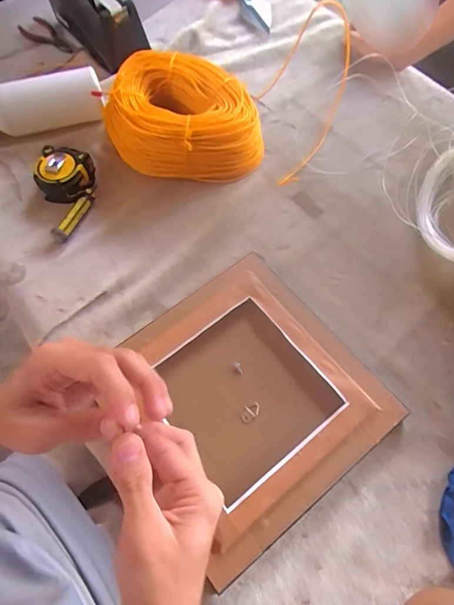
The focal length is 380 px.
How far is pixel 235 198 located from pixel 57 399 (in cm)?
37.4

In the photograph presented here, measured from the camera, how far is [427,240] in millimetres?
472

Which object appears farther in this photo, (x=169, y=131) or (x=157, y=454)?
(x=169, y=131)

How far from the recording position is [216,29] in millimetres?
662

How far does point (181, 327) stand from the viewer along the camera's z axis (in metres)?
0.432

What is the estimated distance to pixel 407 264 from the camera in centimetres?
48.4

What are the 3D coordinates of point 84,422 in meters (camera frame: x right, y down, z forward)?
(-0.086, 0.072, 0.230)

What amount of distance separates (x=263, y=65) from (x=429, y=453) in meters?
0.617

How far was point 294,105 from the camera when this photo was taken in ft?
1.923

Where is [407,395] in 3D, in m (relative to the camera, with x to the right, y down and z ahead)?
(0.194, 0.101, 0.412)

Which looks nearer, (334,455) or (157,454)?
(157,454)

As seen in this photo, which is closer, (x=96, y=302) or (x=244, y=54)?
(x=96, y=302)

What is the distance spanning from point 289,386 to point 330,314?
0.351 ft

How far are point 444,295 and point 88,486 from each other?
18.66 inches

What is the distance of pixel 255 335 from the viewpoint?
1.400 ft

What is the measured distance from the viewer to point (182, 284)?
0.476 meters

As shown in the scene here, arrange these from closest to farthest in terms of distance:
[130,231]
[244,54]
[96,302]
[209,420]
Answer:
[209,420] < [96,302] < [130,231] < [244,54]

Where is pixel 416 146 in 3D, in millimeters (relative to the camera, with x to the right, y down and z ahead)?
(272, -224, 548)

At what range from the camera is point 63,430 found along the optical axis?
0.230 metres

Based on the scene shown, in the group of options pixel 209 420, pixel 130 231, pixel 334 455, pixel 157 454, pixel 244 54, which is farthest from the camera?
pixel 244 54

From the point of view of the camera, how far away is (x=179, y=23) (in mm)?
677

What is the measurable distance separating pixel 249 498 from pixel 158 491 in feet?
0.392

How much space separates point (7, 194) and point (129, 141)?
199 millimetres
